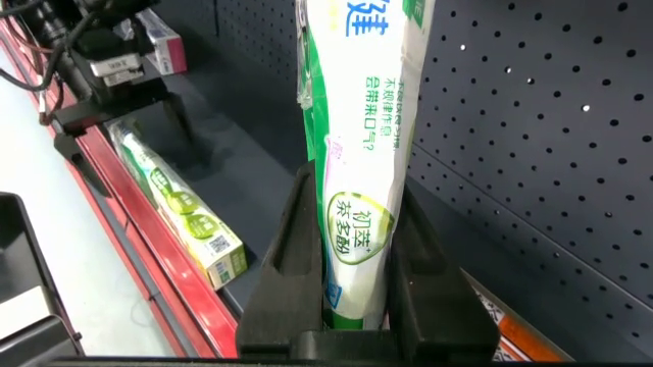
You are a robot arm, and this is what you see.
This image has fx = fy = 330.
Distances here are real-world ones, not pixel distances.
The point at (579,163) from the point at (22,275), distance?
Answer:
about 657 millimetres
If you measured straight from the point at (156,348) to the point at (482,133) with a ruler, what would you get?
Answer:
about 1158 millimetres
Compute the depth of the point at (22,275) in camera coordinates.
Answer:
about 438 millimetres
